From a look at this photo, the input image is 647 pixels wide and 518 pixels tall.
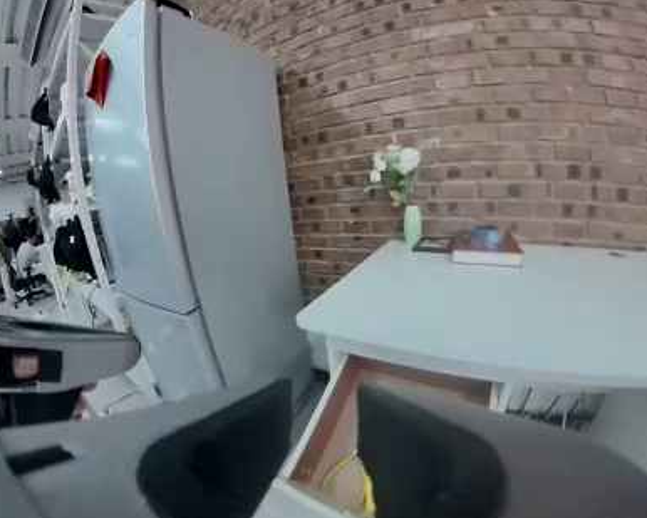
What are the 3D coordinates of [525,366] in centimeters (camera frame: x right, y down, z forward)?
(24.7, 13.1, 24.8)

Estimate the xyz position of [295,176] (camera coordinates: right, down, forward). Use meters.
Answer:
(-0.114, -0.339, 1.017)

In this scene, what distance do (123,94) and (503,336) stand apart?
0.960m

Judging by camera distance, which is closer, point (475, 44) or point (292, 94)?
point (475, 44)

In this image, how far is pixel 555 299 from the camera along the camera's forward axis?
14.43 inches

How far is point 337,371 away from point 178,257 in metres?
0.460

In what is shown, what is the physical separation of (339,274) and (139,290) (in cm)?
73.9

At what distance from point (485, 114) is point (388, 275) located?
1.965 ft

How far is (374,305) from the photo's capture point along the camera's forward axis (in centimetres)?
44.4

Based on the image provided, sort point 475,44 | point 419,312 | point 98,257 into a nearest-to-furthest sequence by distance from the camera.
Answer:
1. point 419,312
2. point 475,44
3. point 98,257

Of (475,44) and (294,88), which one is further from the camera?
(294,88)

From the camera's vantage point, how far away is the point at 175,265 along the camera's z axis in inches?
22.60

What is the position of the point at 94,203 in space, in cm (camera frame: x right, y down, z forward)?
(-85.4, -20.9, 75.2)

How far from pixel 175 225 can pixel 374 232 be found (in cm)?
65.8

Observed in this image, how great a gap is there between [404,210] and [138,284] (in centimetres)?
91.7

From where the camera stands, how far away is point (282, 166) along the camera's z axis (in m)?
0.935

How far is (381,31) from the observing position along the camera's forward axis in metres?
0.691

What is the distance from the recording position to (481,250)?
0.563 meters

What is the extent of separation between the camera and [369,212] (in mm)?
916

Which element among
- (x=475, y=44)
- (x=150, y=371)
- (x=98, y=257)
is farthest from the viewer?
(x=150, y=371)

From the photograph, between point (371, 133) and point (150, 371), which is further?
point (150, 371)

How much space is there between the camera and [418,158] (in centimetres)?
71.4

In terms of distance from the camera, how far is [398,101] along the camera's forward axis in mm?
751
